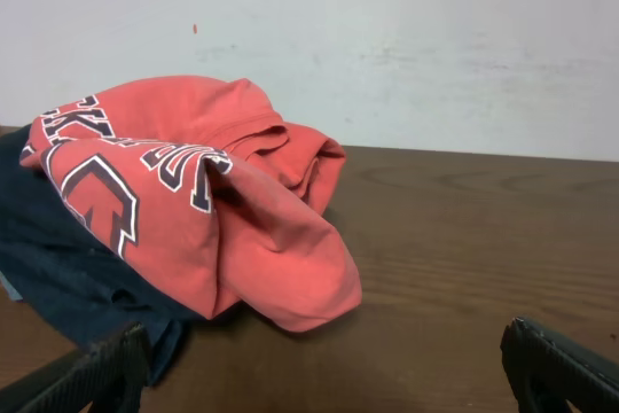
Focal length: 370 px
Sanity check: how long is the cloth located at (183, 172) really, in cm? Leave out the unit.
25.5
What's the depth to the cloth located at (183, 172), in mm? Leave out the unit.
193
